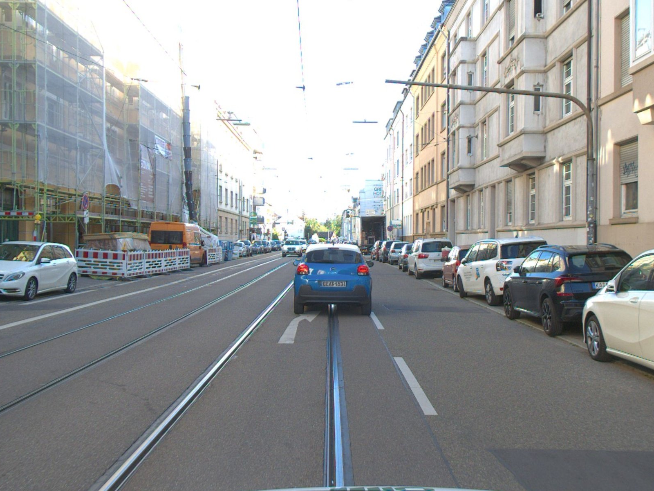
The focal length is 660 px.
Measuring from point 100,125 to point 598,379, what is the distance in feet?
87.3

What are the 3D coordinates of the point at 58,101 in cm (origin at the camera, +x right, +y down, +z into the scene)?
(-1012, -517, 2520)

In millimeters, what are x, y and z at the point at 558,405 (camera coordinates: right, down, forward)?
(2280, 1502, 6448)

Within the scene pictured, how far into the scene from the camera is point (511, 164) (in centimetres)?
2614

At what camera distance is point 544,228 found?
2371 centimetres

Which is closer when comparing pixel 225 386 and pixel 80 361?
pixel 225 386

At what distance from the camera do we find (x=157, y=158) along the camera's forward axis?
1550 inches

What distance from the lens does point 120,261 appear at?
88.2 feet

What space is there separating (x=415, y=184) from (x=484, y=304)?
143 ft

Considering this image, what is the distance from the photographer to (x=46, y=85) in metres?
24.2

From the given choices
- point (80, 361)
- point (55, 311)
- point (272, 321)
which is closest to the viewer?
point (80, 361)

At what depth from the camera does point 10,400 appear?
6.56 meters

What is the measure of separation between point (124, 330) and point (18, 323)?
262 cm

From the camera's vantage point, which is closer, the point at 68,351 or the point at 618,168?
the point at 68,351

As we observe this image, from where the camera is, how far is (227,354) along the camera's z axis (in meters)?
9.20

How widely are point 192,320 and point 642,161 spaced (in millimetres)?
11582

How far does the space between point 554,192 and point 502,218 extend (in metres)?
7.04

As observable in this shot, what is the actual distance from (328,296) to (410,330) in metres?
2.19

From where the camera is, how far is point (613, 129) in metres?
18.0

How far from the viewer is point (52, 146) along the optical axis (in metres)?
24.7

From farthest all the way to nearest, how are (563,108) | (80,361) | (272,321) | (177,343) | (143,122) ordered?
(143,122), (563,108), (272,321), (177,343), (80,361)

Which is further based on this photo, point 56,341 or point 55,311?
point 55,311

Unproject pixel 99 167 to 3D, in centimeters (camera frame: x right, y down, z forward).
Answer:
(-1015, -331, 2979)
